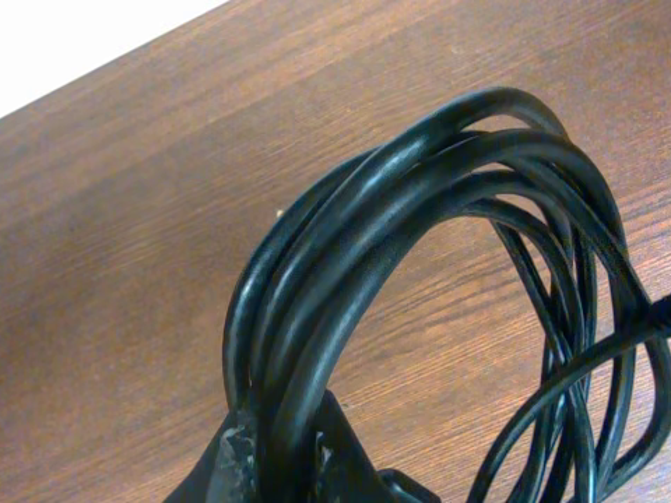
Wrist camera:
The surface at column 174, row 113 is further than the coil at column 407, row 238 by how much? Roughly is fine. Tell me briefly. 37 cm, approximately.
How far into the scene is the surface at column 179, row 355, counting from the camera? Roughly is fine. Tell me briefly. Roughly 36 cm.
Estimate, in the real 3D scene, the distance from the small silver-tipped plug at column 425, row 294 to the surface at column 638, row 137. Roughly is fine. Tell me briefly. This image doesn't seem to have a small silver-tipped plug in it.
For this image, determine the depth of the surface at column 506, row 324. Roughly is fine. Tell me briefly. That's 34 cm.
